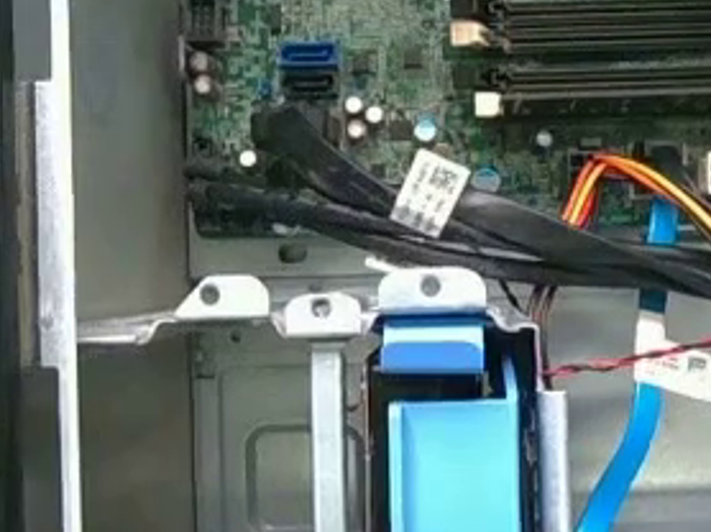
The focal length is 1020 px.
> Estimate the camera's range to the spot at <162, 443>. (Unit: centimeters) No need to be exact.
Somewhere near 29 cm.
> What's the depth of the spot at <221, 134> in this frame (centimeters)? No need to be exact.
I'd estimate 31 cm.
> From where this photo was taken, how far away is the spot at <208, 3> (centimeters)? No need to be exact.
It's roughly 31 cm from the lens.
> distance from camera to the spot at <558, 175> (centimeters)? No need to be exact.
Depth: 30 cm.
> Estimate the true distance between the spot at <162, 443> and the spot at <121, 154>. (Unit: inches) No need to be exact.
Approximately 3 in.
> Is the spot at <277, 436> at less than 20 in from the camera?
Yes
